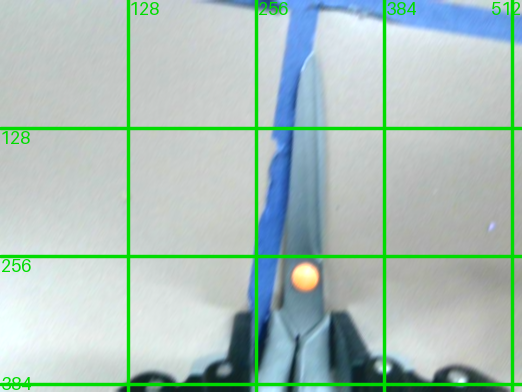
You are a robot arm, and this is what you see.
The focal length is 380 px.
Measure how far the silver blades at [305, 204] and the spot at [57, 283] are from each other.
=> about 104 mm
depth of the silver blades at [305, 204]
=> about 141 mm
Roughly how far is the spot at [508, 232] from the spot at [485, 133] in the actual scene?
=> about 40 mm
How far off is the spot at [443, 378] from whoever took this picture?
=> about 105 mm
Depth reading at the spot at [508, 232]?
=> about 145 mm
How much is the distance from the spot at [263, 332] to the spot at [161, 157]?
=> about 79 mm
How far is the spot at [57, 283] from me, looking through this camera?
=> about 151 mm
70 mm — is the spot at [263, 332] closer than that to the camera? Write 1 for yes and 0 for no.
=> 0
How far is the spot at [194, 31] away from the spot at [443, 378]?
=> about 137 mm
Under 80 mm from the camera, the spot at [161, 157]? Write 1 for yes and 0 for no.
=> 0
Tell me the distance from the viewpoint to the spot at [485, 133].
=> about 140 mm
